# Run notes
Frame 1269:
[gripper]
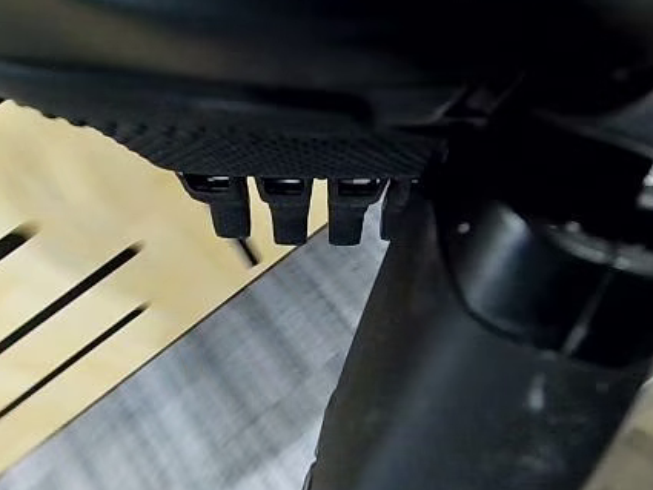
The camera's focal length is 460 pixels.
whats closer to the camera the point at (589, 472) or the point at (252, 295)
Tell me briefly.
Should be the point at (589, 472).
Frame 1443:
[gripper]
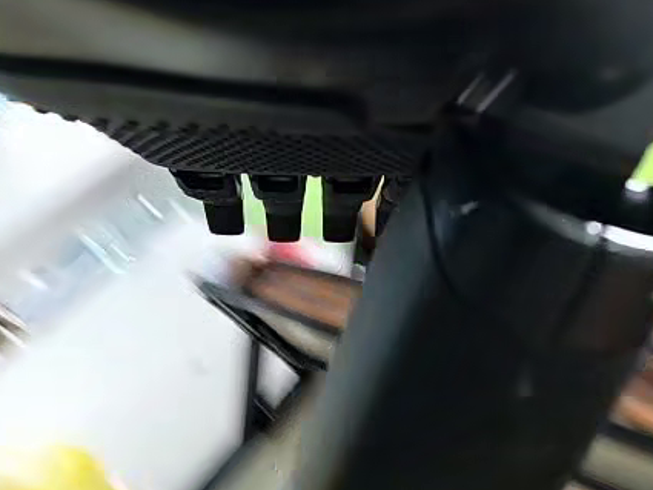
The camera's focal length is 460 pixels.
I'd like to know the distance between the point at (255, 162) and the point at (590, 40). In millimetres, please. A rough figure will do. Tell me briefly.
Somewhere around 51mm.
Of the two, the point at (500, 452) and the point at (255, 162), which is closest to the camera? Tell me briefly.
The point at (500, 452) is nearer the lens.
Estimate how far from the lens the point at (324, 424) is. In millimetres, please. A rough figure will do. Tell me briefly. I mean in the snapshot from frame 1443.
I'd say 72mm.
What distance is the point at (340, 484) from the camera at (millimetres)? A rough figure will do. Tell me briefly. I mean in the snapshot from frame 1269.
73mm, roughly.
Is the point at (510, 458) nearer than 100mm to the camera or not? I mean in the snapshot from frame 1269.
yes
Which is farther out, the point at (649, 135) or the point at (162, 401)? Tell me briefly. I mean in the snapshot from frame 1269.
My answer is the point at (162, 401).
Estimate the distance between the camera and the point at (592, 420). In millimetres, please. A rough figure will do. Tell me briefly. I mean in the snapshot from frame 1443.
I'd estimate 60mm.
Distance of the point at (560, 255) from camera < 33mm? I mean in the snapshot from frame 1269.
no
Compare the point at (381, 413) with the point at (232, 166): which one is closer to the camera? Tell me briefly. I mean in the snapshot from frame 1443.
Should be the point at (381, 413).
